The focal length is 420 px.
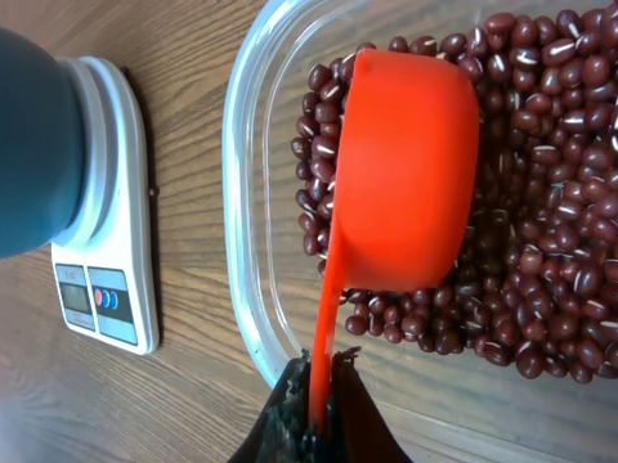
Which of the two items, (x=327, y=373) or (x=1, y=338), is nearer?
(x=327, y=373)

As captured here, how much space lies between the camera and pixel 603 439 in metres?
0.123

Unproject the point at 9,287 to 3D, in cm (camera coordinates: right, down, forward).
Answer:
(-40.3, 7.6, 58.3)

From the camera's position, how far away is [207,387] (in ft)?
0.878

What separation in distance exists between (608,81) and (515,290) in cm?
5.7

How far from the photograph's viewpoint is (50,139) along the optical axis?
25.4cm

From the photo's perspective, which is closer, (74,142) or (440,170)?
(440,170)

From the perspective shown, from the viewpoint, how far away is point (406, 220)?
89 mm

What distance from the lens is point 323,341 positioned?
81 mm

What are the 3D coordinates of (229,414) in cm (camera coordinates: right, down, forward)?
(-4.7, 11.0, 25.4)

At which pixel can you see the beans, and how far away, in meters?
(605,193), 0.099 meters

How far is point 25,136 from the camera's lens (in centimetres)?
24.2

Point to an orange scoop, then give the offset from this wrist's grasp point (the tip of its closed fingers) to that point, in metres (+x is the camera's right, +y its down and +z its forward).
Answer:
(399, 174), offset (0.014, -0.047, -0.007)

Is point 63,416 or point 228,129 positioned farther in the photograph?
point 63,416

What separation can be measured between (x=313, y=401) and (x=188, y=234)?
0.219 metres

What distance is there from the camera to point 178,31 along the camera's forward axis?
275 millimetres

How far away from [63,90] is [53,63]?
0.91 inches

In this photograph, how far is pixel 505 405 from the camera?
5.61 inches
